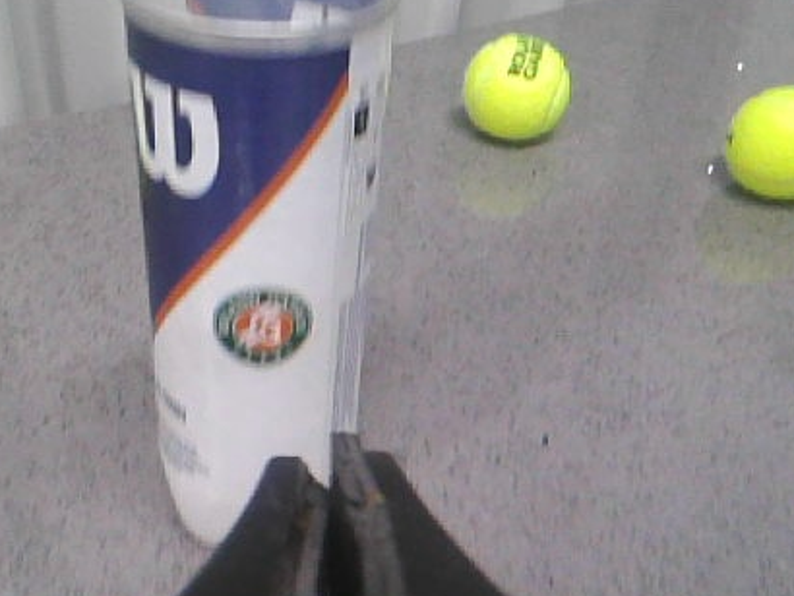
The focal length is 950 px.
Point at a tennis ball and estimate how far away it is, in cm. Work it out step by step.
Location: (519, 88)
Edge pixels: (463, 87), (570, 87)
Size in pixels = 570 - 463 = 107 px
Real size ≈ 6.6 cm
Depth = focal length × real size / size in pixels = 950 × 6.6 / 107 = 58.6 cm
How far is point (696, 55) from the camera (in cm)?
73.9
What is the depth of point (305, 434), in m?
0.311
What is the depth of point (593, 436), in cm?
40.6
